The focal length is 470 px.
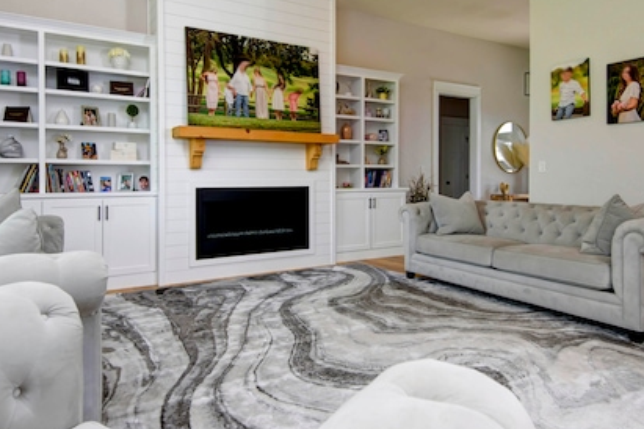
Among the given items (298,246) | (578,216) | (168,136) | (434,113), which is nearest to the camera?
(578,216)

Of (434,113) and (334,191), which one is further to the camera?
(434,113)

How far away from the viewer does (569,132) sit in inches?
193

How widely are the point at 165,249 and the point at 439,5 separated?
4436 millimetres

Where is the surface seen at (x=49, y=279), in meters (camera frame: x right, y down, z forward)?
(-0.87, 0.20, 1.52)

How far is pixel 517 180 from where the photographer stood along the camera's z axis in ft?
25.9

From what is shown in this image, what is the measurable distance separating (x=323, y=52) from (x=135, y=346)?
3761 mm

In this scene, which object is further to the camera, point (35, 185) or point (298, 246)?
point (298, 246)

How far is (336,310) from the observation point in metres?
3.58

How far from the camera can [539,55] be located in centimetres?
511

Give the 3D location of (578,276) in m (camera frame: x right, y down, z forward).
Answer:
(1.71, 0.40, 3.15)

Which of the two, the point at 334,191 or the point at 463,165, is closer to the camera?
the point at 334,191

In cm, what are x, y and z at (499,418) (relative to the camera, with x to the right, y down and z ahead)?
(25, 29, 69)

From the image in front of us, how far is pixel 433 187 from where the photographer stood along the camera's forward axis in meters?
6.77

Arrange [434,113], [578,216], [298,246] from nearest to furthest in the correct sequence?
[578,216] → [298,246] → [434,113]

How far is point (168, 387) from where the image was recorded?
2325mm

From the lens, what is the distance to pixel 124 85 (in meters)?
4.54

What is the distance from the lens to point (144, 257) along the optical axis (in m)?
4.49

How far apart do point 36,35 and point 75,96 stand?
2.06 ft

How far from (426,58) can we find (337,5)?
1688 millimetres

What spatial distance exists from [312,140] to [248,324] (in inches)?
94.8

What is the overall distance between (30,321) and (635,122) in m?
5.00

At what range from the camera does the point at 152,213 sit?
451 centimetres
